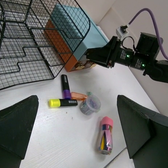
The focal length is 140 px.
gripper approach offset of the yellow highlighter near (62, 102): 0.168 metres.
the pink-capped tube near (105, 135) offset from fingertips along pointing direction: 0.080 metres.
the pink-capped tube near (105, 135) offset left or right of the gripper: Right 0.085 metres.
